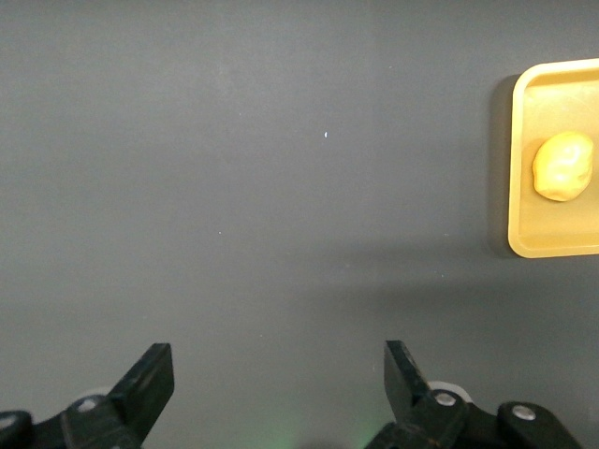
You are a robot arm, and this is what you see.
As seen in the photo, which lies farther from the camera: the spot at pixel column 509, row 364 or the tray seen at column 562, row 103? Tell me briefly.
The spot at pixel column 509, row 364 lies farther out.

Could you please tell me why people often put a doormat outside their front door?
People use a doormat to wipe dirt and moisture off their shoes before going inside.

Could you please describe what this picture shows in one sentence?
A robot gripper's two black fingers reach in from the bottom edge over a plain grey surface, with a yellow tray holding a rounded yellow object at the right.

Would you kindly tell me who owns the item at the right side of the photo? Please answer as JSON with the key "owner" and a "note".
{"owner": null, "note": "The photo can't show who owns it, so I can't tell."}

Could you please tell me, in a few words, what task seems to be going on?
Possibly picking or placing an object

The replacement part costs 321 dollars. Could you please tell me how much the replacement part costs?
The replacement part costs 321 dollars.

